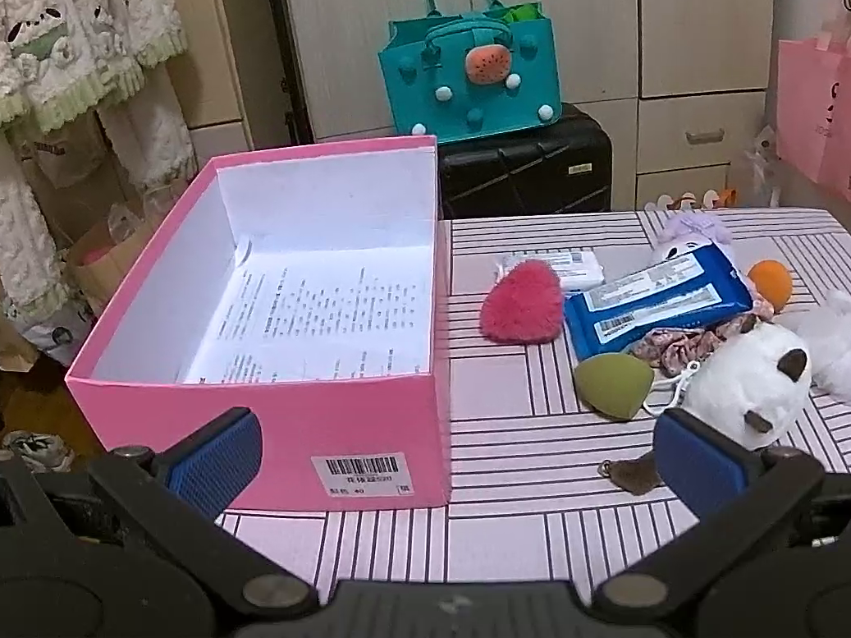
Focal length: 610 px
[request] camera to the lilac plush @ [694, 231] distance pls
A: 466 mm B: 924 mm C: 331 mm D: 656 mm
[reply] A
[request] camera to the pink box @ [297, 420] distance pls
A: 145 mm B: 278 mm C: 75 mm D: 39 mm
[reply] B
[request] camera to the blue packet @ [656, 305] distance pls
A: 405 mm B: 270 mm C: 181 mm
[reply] A
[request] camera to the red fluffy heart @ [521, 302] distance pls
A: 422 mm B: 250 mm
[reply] A
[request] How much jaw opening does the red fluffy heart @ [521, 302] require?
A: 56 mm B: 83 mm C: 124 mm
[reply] A
